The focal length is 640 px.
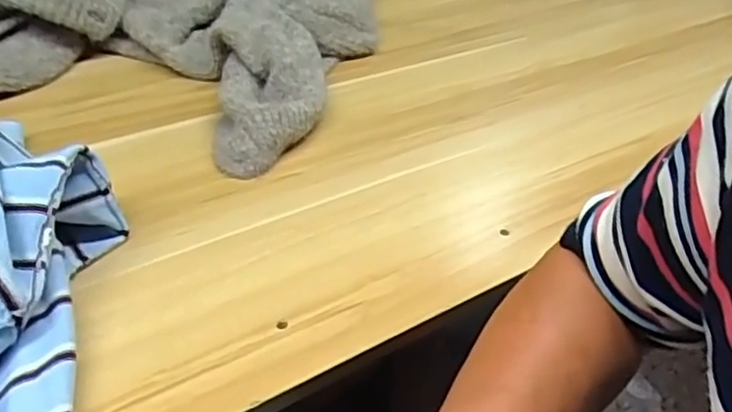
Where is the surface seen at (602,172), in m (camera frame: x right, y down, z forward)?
(0.206, -0.029, 0.554)

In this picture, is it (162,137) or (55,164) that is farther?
(162,137)

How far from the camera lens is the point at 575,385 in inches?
12.25

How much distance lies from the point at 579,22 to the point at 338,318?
610 mm

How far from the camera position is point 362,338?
0.40m

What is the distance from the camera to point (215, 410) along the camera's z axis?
352mm

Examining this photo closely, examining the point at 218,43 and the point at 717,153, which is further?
the point at 218,43

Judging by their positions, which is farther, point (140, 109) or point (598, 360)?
point (140, 109)

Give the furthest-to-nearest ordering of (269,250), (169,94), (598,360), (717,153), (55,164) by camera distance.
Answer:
(169,94), (269,250), (55,164), (598,360), (717,153)

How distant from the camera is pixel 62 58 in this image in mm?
641

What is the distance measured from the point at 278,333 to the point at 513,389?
0.524 ft

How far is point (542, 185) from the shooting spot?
0.53m

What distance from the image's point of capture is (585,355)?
0.32m

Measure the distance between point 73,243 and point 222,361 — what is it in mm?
148

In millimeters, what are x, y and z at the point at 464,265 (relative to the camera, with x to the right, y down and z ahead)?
(69, 41, 450)

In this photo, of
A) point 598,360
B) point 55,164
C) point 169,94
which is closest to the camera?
point 598,360

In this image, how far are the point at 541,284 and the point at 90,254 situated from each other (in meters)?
0.30

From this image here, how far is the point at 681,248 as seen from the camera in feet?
0.92

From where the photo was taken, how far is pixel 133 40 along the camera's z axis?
2.185ft

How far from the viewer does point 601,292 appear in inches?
13.32

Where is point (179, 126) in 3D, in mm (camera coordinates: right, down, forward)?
(-170, -73, 581)

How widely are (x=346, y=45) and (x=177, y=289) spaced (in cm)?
36.7

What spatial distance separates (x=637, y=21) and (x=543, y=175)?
436mm
